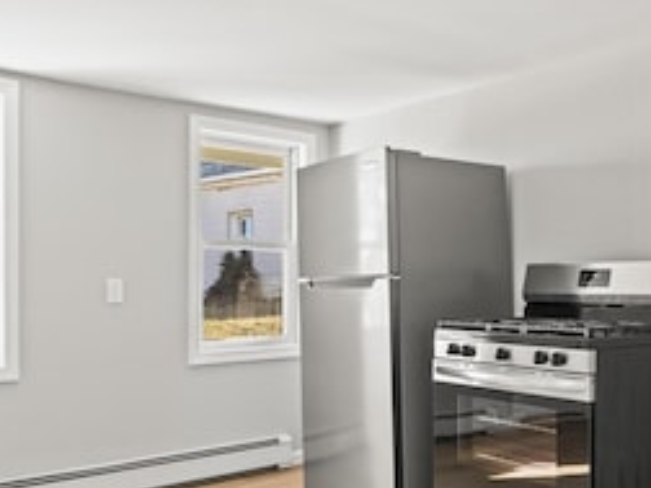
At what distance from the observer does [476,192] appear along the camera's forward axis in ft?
12.7

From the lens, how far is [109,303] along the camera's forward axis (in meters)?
4.29

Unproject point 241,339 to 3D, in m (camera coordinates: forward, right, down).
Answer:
(4.90, -0.51, 0.59)

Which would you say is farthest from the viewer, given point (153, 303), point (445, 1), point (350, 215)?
point (153, 303)

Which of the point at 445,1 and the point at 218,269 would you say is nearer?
the point at 445,1

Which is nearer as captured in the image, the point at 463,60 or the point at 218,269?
the point at 463,60

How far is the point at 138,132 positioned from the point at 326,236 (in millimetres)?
1278

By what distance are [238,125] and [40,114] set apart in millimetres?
1179

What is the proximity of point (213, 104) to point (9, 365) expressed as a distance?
1.82 m

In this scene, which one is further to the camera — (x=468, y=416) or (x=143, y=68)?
(x=143, y=68)

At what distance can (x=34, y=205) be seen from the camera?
4.08 meters

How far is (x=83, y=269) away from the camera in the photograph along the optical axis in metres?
4.21

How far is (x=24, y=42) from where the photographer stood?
354 cm

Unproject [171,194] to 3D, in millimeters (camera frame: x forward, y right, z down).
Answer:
(4529, -855, -274)

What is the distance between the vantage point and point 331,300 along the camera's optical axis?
3.88 m

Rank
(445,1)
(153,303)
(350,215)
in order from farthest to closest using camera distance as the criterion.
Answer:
(153,303) → (350,215) → (445,1)

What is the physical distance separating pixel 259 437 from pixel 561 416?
93.5 inches

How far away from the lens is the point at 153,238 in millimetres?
4456

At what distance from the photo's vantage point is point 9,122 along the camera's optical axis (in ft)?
13.1

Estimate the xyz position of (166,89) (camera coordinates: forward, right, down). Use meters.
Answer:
(4.32, -0.84, -0.83)

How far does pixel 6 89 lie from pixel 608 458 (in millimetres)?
3232

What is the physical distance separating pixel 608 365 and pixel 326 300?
149cm

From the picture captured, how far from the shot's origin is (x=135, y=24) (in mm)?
3290
